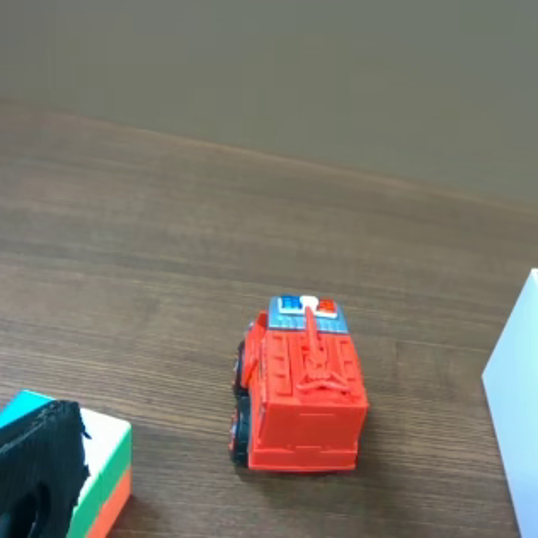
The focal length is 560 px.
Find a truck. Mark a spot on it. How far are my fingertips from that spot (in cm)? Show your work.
Where the fingertips would meet: pixel (346, 429), depth ≈ 9.5 cm
Truck: pixel (300, 387), depth ≈ 24.3 cm
Ahead = object depth - fingertip depth = 24.3 - 9.5 = 14.8 cm
Right of the fingertips ≈ -2.2 cm
Down from the fingertips ≈ 3.4 cm
Distance = √(ahead² + right² + down²) = √(14.8² + (-2.2)² + 3.4²) = 15.3 cm
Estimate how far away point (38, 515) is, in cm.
8.3
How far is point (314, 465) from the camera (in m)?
0.264
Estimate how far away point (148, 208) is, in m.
0.463
